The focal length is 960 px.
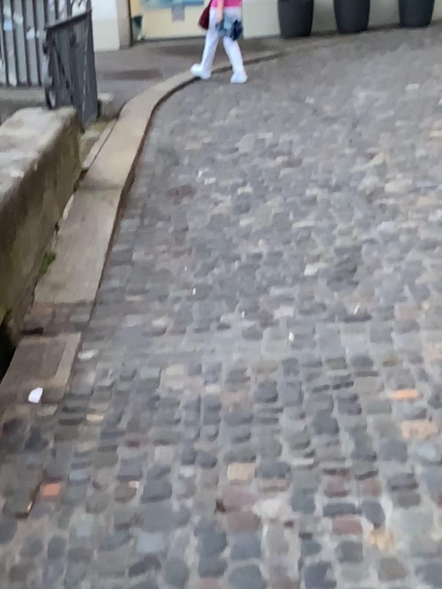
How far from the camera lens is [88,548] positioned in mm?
2733

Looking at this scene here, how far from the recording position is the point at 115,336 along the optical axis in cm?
423

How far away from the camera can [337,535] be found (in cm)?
270

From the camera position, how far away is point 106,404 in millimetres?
3601

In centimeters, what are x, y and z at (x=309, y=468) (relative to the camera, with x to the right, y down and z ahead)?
(27, 53, 305)

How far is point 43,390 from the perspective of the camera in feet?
12.3

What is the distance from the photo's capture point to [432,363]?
3702 millimetres

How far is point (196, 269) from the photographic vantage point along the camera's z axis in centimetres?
499

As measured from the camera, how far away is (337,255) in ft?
16.4

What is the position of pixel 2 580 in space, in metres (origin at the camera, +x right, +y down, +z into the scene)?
(-0.58, 0.76, 2.62)

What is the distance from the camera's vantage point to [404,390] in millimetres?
3501
